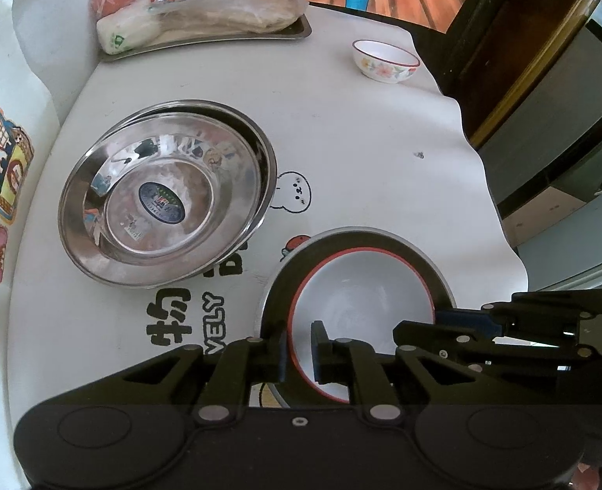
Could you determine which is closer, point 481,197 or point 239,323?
point 239,323

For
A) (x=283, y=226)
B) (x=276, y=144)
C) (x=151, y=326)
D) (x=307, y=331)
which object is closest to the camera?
(x=307, y=331)

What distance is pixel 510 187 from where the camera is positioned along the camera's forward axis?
2.388ft

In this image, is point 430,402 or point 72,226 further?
point 72,226

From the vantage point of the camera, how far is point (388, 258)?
162 millimetres

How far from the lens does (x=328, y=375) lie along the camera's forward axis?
9.5 cm

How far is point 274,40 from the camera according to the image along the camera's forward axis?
0.333m

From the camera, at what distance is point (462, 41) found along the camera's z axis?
0.695 metres

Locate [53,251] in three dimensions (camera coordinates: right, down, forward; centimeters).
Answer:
(-21.0, 0.2, 18.2)

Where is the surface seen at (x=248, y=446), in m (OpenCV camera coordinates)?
(-0.010, 0.039, 0.047)

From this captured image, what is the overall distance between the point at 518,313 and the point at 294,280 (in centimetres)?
13.4

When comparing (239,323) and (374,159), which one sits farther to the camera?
(374,159)

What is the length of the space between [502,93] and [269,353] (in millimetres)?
1000

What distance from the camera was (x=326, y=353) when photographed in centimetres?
10.2

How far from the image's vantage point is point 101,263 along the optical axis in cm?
15.8

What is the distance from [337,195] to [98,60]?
39.1cm

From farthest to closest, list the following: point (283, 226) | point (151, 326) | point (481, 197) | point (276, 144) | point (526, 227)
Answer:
point (526, 227)
point (481, 197)
point (276, 144)
point (283, 226)
point (151, 326)

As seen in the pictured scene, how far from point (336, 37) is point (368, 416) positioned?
473 mm

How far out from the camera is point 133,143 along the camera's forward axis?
208mm

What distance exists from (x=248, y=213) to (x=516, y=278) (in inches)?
10.65

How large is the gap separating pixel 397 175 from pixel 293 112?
0.398 feet

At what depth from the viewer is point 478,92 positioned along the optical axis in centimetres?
76.4

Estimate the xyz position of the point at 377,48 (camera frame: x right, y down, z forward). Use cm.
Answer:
(10.5, -27.0, 32.5)
